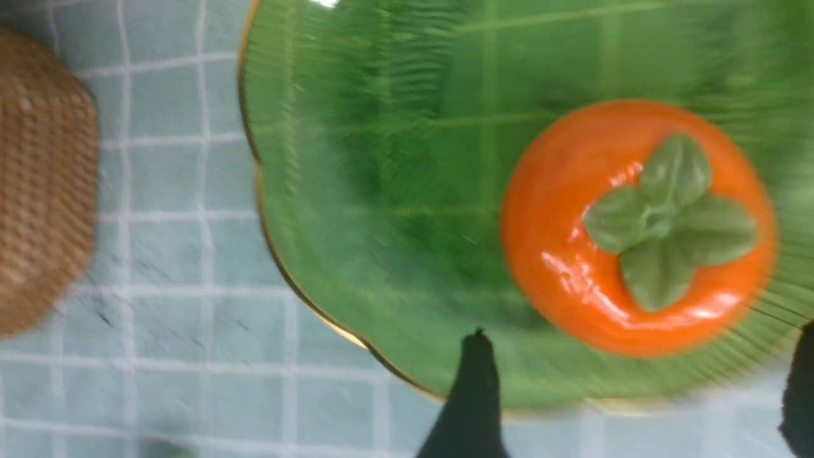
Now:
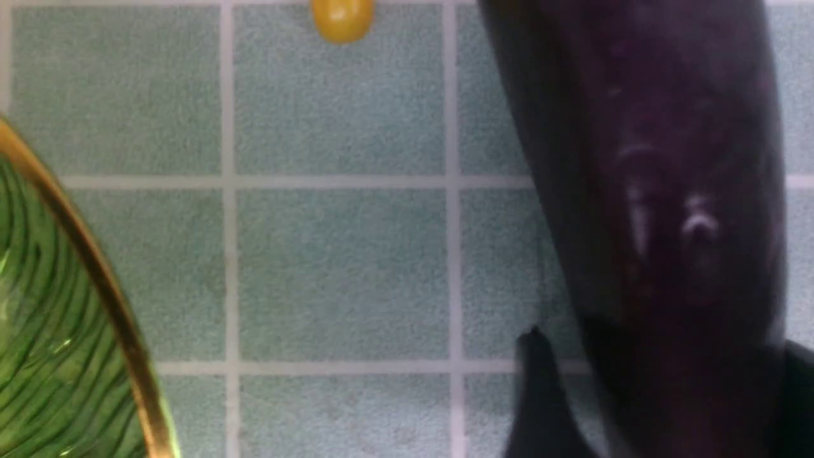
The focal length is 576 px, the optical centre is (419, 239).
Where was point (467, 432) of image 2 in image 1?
out of view
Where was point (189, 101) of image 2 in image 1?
out of view
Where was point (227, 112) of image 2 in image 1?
out of view
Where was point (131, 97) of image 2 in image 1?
out of view
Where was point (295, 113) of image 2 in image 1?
out of view
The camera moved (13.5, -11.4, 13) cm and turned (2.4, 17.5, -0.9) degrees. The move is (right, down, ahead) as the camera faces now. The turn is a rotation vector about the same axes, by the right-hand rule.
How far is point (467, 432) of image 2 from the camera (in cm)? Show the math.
Match in image 1: out of view, so can't triangulate
Depth ≈ 12.7 cm
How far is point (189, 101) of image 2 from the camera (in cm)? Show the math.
Match in image 1: out of view, so can't triangulate
Depth ≈ 12.8 cm
